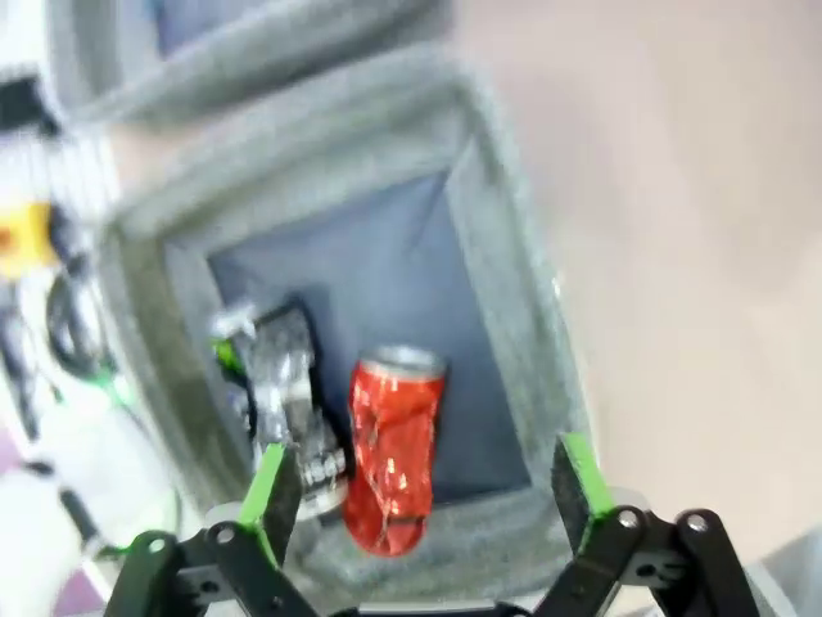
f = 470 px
[INFO] the red can width (real): 5 centimetres
[INFO] depth at the red can: 26 centimetres
